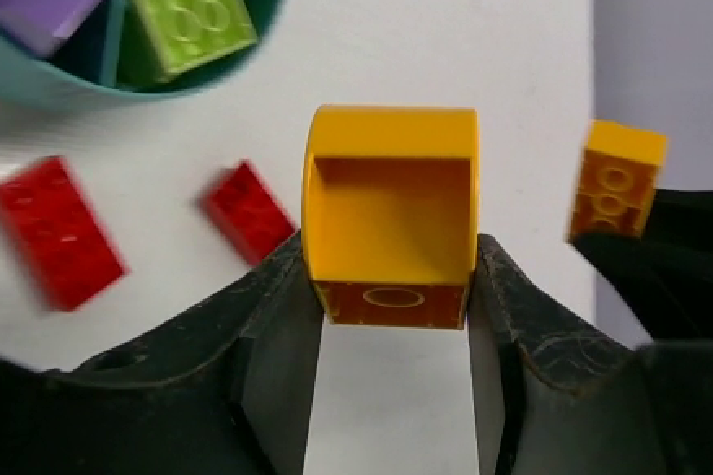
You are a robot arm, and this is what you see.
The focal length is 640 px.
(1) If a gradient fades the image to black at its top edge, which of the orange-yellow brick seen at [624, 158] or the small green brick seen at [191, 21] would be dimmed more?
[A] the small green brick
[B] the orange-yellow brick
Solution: [A]
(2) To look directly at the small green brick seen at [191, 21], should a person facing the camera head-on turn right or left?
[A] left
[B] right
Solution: [B]
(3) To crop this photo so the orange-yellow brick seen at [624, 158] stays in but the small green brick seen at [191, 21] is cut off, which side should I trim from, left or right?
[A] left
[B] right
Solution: [A]
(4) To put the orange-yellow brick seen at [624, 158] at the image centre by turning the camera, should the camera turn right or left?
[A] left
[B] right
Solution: [B]
